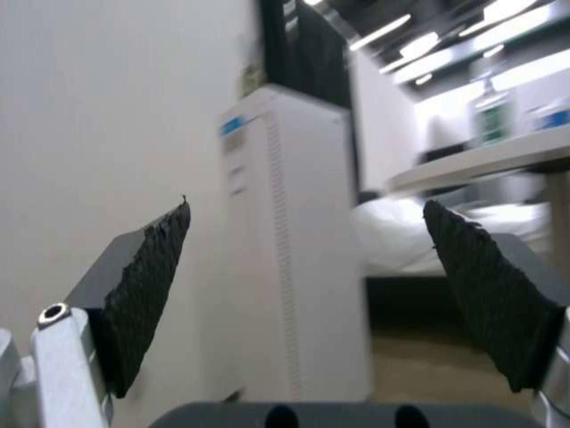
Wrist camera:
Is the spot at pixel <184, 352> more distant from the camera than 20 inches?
Yes.
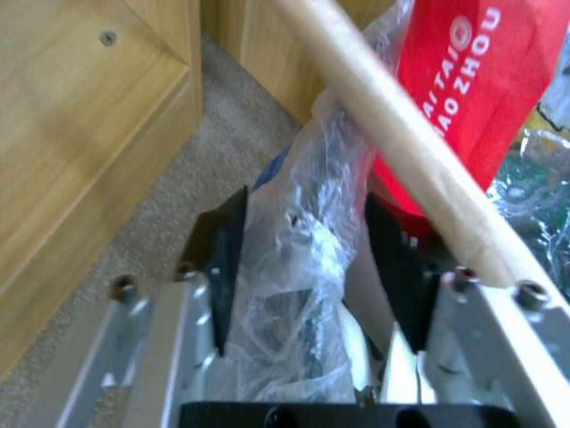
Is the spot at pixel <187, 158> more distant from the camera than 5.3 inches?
Yes.
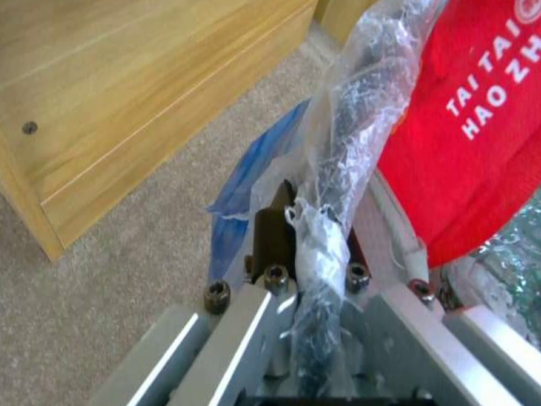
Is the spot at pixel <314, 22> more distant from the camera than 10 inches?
Yes.
